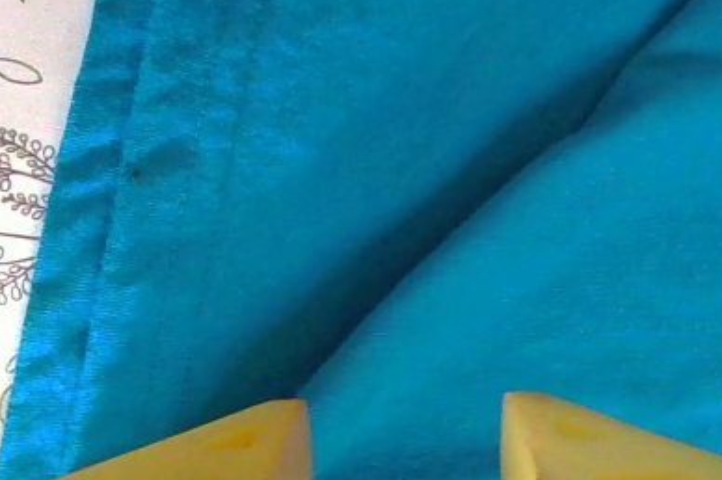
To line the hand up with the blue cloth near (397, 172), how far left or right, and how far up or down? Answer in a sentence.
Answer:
That's 1 millimeter left and 4 millimeters up.
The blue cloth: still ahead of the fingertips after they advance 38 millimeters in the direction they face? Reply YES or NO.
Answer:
YES
